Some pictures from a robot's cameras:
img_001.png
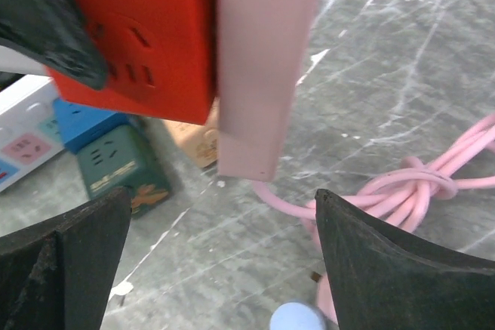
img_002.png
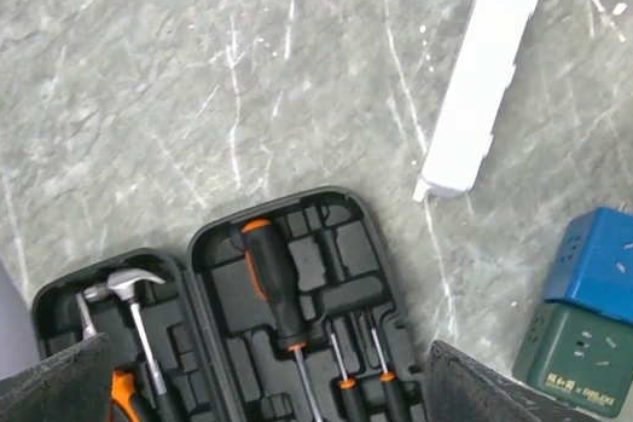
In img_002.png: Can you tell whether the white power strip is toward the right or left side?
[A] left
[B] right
[B] right
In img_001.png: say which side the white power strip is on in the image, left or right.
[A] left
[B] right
[A] left
